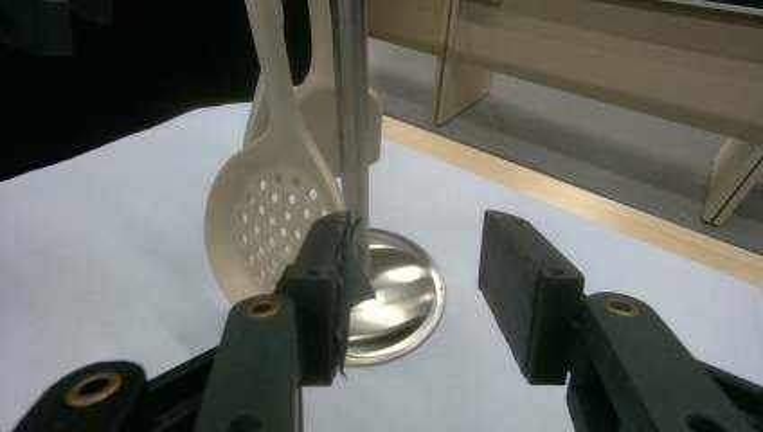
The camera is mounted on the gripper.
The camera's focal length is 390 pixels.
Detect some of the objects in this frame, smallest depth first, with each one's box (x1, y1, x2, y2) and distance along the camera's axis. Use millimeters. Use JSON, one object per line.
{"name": "beige slotted spoon", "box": [205, 0, 344, 302], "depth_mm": 219}
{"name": "beige spatula", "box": [245, 0, 382, 176], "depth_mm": 258}
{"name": "metal utensil stand", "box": [331, 0, 444, 365], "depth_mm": 338}

